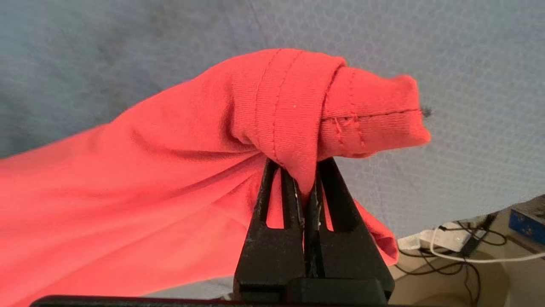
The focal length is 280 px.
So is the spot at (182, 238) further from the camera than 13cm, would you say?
Yes.
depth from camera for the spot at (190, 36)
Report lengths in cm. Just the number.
17.7
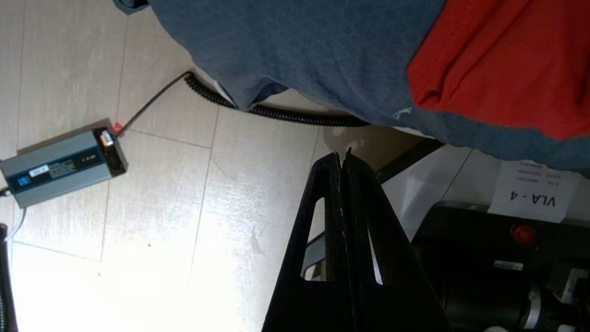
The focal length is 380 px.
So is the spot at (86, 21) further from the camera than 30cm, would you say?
Yes.
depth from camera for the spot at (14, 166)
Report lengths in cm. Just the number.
77.8
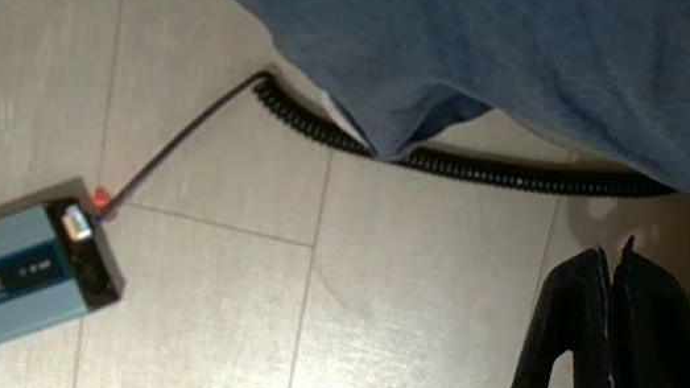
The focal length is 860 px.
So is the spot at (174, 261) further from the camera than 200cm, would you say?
No.
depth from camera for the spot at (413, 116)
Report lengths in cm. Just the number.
33.8
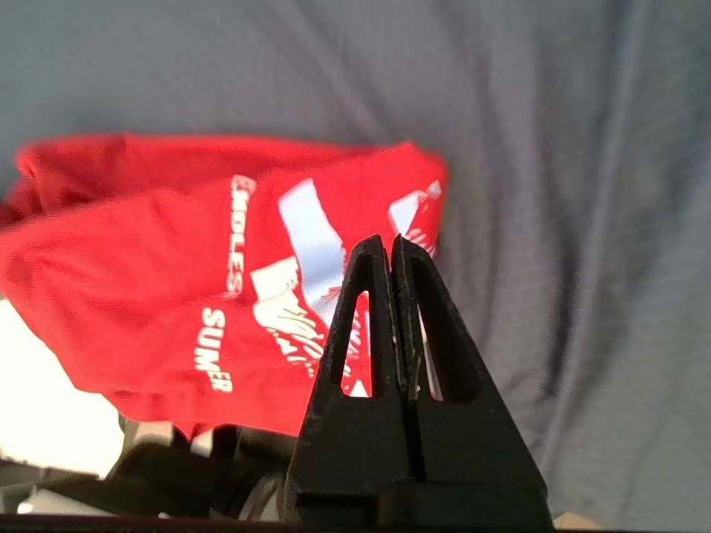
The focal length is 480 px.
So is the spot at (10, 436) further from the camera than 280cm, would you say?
No.
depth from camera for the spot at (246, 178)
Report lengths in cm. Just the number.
23.2
